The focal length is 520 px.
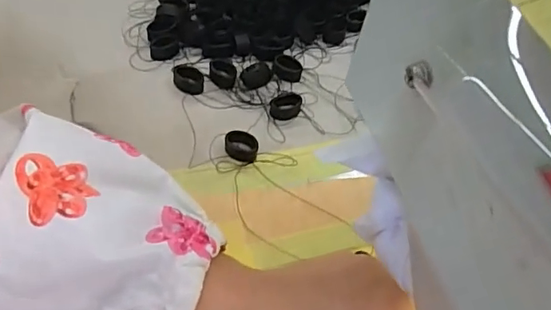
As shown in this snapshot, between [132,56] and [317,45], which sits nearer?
[132,56]

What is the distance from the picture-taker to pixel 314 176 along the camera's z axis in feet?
0.997

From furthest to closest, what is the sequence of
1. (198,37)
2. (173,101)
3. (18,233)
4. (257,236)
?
(198,37)
(173,101)
(257,236)
(18,233)

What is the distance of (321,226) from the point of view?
287 mm

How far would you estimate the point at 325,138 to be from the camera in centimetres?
32.6

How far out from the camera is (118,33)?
1.155 ft

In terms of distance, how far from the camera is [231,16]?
1.204 feet

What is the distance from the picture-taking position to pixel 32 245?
0.188 metres

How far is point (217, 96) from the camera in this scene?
33.3 cm

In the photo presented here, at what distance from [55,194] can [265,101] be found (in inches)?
6.47

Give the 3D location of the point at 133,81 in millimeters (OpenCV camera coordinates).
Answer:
(-91, -47, 332)

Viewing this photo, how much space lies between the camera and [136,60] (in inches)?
13.59

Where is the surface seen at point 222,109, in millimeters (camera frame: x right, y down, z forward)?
(-34, -29, 328)

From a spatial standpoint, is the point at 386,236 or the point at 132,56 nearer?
the point at 386,236

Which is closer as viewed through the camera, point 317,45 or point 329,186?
point 329,186

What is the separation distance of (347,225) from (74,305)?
0.149 m

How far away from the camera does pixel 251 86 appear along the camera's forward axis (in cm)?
33.9

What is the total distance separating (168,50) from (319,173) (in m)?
0.135

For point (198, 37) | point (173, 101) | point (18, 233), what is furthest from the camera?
point (198, 37)

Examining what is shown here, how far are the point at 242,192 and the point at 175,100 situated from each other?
7.7 centimetres

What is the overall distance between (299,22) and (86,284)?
0.256 m

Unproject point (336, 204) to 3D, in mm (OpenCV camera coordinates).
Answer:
(34, 28, 293)

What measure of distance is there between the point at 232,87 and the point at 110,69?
0.080 meters
